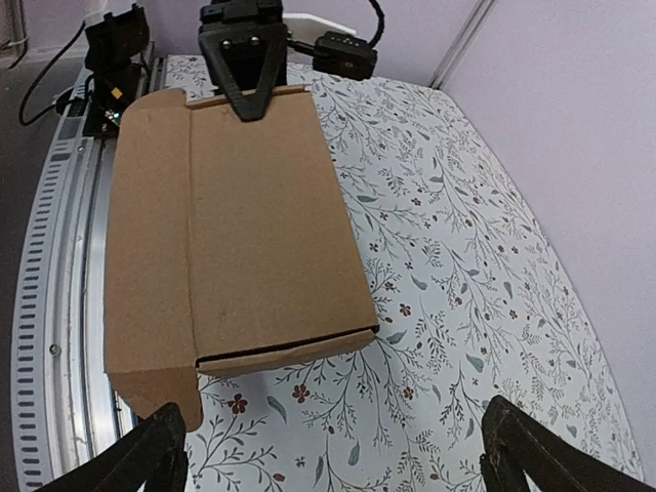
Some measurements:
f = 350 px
Prompt: Let me know the depth of the spot at pixel (239,168). Use metres. Digits only.
Response: 0.20

Prompt: How much distance separates the camera from the spot at pixel (358,442)? Use metres. Digits only.
Response: 0.31

Prompt: Depth to the spot at pixel (534,63), please. Use metres. Digits only.
Response: 0.61

Prompt: depth from camera for the spot at pixel (423,395)
Use metres. Digits only.
Response: 0.36

Prompt: In this picture, how far from the camera is the spot at pixel (534,276)? Use metres. Digits only.
Response: 0.55

